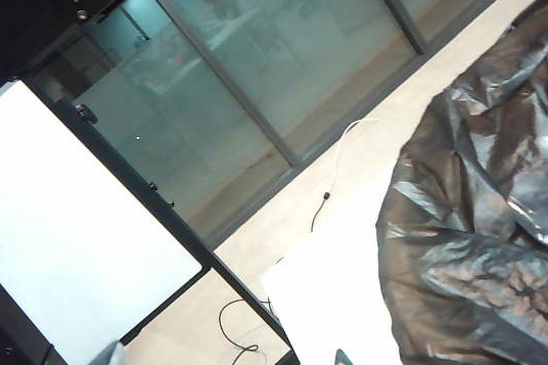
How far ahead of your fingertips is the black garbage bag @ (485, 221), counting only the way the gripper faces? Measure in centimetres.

~5 centimeters

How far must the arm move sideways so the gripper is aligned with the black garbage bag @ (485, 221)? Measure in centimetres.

7 centimeters to the right

